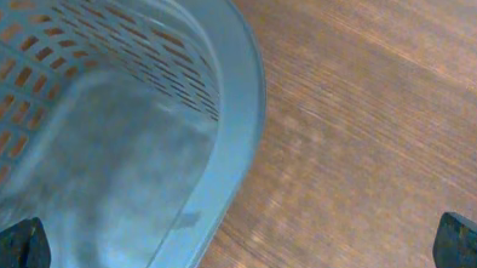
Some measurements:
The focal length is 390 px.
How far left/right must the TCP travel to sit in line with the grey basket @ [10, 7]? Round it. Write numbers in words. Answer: left by twenty-one centimetres
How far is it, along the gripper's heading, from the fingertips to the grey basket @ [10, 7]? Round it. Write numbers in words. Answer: twenty-eight centimetres
